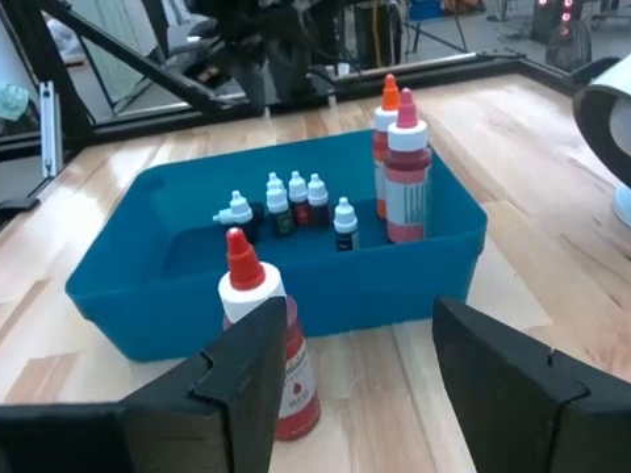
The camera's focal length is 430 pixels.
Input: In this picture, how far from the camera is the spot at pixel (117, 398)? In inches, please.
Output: 10.4 inches
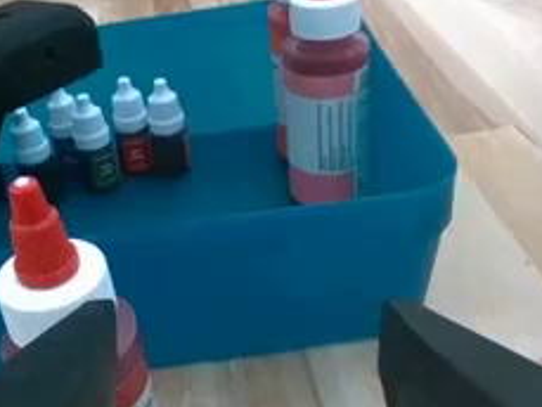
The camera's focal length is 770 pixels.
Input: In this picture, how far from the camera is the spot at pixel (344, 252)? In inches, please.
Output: 10.0 inches
